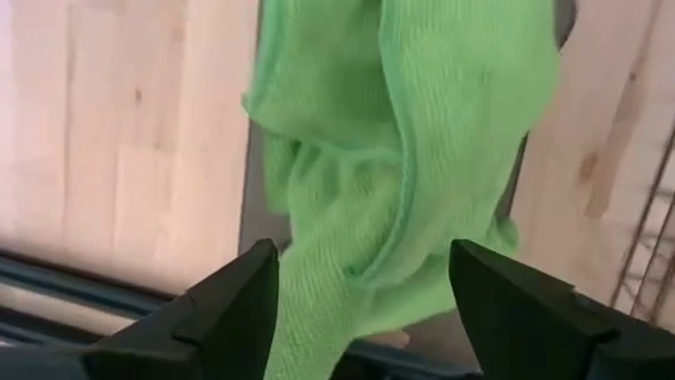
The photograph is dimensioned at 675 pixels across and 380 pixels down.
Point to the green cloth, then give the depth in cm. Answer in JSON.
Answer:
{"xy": [411, 126], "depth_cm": 13.0}

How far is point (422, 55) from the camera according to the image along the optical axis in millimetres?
129

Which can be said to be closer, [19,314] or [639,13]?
[639,13]

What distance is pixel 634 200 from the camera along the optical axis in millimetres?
259

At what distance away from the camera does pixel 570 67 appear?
0.821 ft

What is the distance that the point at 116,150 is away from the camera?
304mm

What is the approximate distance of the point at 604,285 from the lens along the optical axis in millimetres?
271

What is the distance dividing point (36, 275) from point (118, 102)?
152 mm

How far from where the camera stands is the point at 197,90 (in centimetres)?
28.6

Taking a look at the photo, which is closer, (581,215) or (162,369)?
(162,369)

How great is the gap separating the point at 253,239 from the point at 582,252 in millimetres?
221

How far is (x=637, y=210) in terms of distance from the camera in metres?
0.260

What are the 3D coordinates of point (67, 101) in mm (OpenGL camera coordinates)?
(-203, 66, -302)

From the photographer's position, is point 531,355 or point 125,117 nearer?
point 531,355

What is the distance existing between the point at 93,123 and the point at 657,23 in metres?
0.372

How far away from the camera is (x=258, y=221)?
0.297m

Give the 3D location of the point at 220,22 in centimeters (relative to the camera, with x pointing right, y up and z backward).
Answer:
(-7.9, 11.2, -27.6)

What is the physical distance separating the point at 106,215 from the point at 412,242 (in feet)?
0.880
